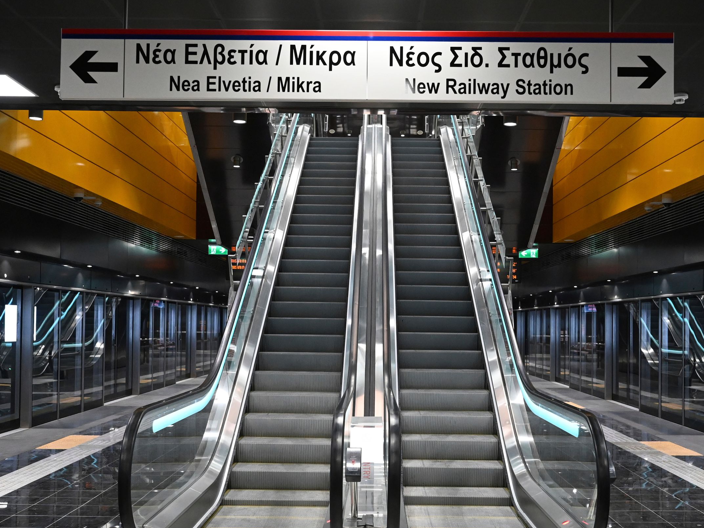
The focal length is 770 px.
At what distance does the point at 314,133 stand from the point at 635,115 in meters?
10.7

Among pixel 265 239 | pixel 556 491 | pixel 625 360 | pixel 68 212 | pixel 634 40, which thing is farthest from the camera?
pixel 625 360

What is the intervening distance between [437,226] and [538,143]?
16.7ft

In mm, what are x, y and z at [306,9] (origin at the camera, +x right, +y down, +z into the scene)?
(-313, -1779, 5400)

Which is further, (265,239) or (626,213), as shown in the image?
(626,213)

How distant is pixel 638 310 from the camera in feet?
48.6

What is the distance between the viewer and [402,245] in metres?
10.3

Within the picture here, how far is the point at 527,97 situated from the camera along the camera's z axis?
4.34m

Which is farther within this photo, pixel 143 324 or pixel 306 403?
pixel 143 324

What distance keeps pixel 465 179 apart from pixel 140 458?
7.44m

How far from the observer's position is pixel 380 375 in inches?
271

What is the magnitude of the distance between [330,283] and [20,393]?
551cm

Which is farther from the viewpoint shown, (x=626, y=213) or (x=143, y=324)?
(x=143, y=324)

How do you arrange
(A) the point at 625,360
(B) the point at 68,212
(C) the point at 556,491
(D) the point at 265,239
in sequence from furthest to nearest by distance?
(A) the point at 625,360 > (B) the point at 68,212 > (D) the point at 265,239 > (C) the point at 556,491

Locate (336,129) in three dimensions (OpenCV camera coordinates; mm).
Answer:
(-375, -3366, 19320)

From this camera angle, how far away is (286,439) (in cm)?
704

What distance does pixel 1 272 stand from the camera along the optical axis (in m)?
10.6

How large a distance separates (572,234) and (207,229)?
31.4ft

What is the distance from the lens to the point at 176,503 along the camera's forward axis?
565cm

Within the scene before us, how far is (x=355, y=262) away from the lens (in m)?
9.35

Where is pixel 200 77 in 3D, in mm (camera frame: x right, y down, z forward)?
(-859, -1057, 4402)

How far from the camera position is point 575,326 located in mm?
18961

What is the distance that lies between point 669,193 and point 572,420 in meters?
7.58
